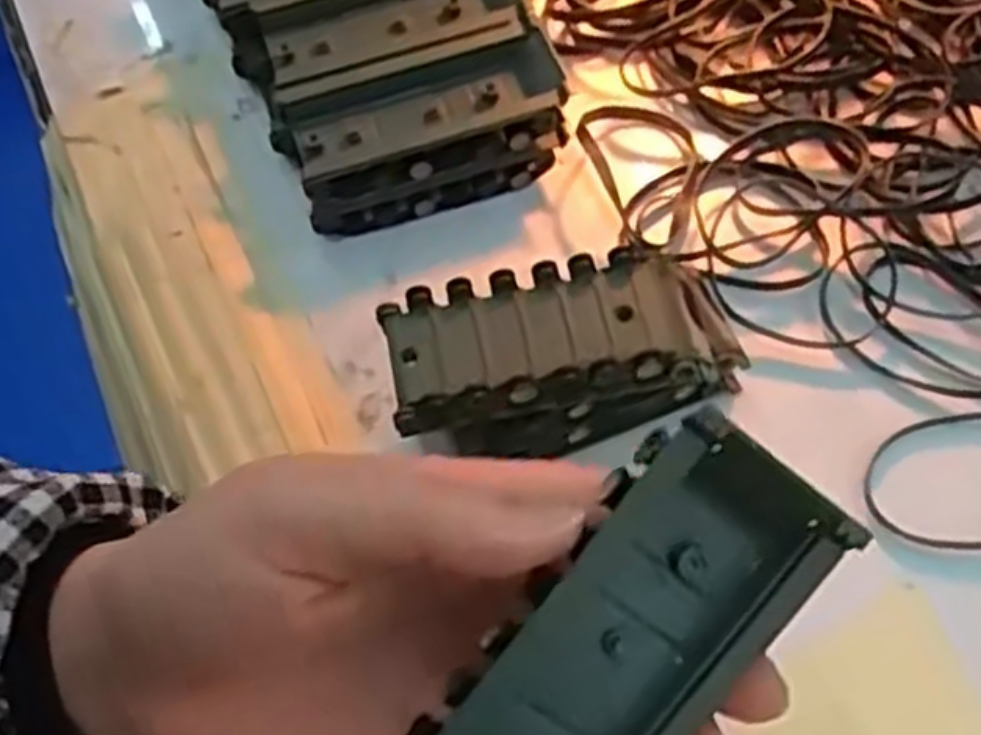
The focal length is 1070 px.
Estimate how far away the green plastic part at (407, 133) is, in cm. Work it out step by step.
Edge pixels: (299, 182), (564, 97)
Real size ≈ 10.2 cm
Size in the image = √((564 - 299)² + (182 - 97)²) = 278 px
Distance = focal length · real size / size in the image = 1070 · 10.2 / 278 = 39.3 cm
